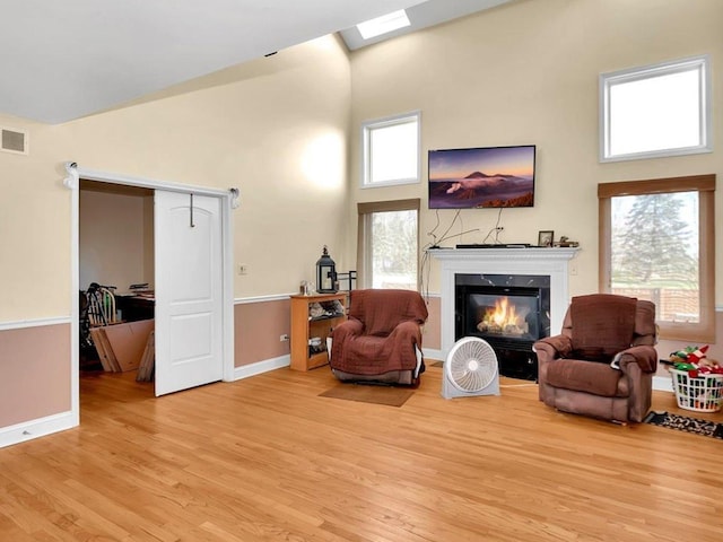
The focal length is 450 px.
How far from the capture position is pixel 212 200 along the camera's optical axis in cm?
468

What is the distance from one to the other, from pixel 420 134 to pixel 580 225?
2.30 metres

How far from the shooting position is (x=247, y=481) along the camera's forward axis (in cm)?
258

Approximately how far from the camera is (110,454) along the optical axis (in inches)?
116

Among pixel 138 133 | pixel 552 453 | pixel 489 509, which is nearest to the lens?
pixel 489 509

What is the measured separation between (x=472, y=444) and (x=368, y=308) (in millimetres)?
2242

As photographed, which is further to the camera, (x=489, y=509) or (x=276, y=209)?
(x=276, y=209)

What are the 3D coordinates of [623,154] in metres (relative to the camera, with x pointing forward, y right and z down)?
(4.64, 2.71, -1.21)

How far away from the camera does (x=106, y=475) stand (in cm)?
264

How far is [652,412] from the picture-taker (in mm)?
3760

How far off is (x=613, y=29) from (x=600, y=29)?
13cm

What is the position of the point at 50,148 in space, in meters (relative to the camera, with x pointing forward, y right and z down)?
(3.35, -2.33, -0.92)

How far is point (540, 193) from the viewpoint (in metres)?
5.07

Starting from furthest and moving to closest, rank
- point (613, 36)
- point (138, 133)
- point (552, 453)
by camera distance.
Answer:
point (613, 36) → point (138, 133) → point (552, 453)

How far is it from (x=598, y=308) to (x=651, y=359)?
691 mm

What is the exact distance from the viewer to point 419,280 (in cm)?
585

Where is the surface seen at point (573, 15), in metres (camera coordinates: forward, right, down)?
(4.88, 2.31, -2.79)

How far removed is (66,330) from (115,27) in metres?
2.53

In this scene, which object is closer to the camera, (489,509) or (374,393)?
(489,509)

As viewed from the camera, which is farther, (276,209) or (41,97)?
(276,209)

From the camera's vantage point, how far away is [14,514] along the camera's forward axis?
2258mm

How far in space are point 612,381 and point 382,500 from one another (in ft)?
7.04

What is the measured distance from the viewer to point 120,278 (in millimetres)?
6426
